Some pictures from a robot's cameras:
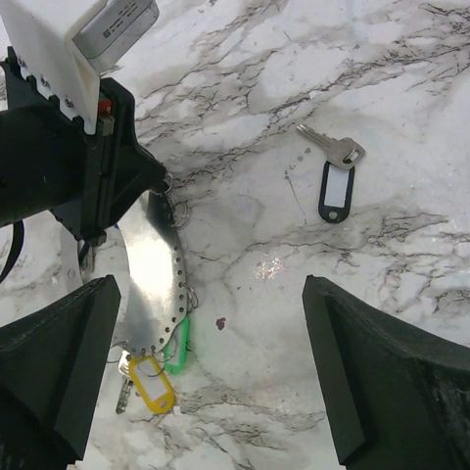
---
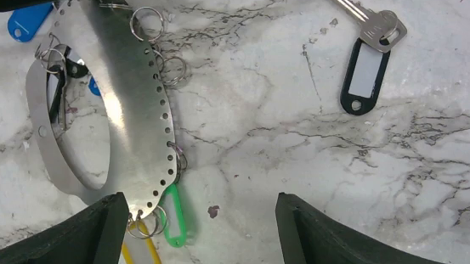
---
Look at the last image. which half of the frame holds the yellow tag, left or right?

Left

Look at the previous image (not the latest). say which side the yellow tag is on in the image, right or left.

Left

